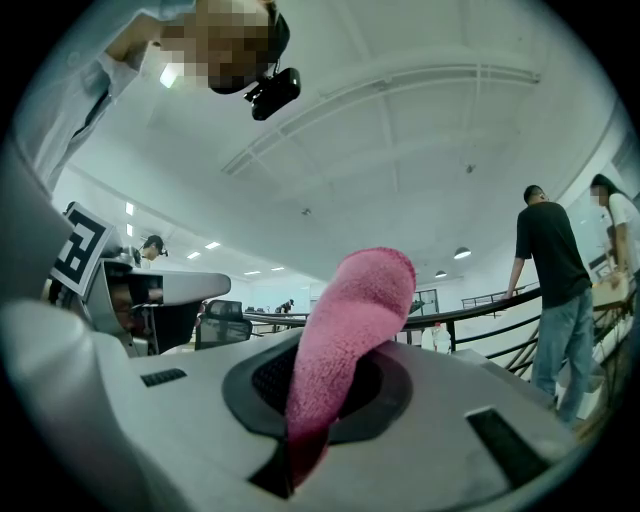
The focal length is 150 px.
the point at [236, 331] distance to camera: 1.08 m.
lens-to-point at [411, 222] distance: 4.18 m.
the point at [295, 263] depth (from camera): 4.16 m.
the point at [259, 200] depth from viewpoint: 3.13 m.
the point at [215, 222] camera range: 2.41 m.
the point at [209, 155] camera depth: 1.98 m.
range the point at [209, 155] to the point at [295, 263]: 3.18 m.
camera-to-point at [378, 164] distance: 2.57 m.
